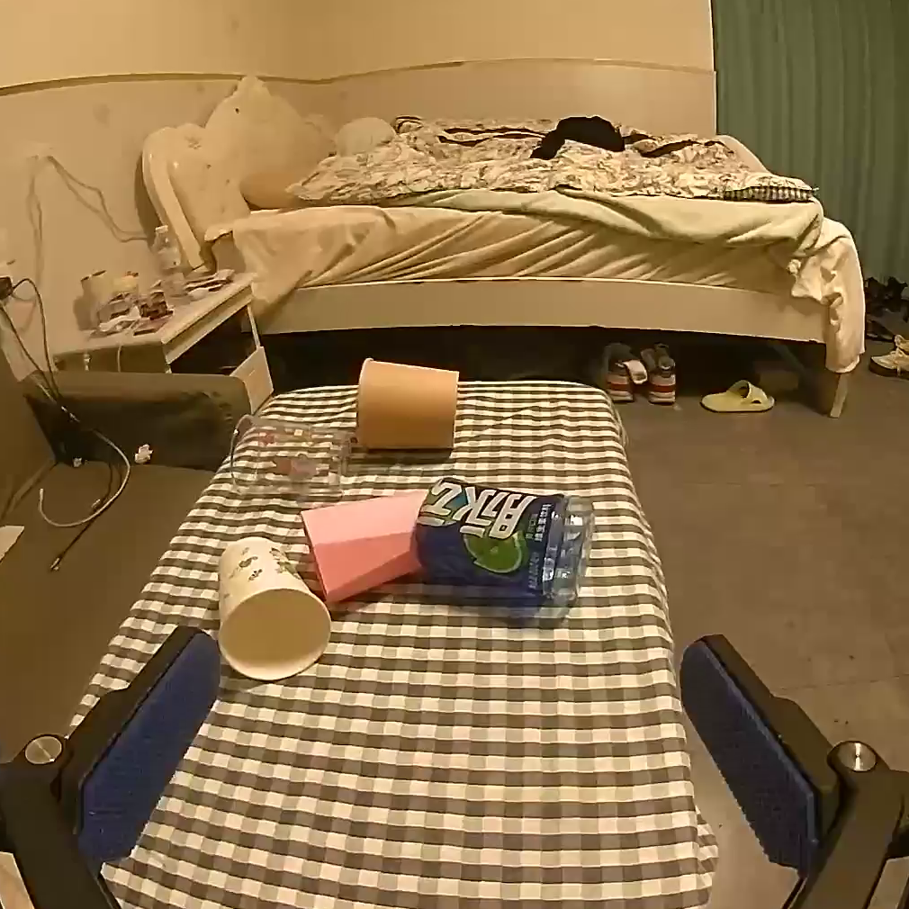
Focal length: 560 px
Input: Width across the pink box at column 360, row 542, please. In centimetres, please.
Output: I'd say 6.9 cm.
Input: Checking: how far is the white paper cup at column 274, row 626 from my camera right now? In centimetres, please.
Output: That's 31.7 cm.
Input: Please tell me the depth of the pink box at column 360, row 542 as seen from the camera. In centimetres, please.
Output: That's 36.2 cm.
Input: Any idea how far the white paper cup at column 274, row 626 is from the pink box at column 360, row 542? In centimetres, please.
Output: Somewhere around 8.1 cm.
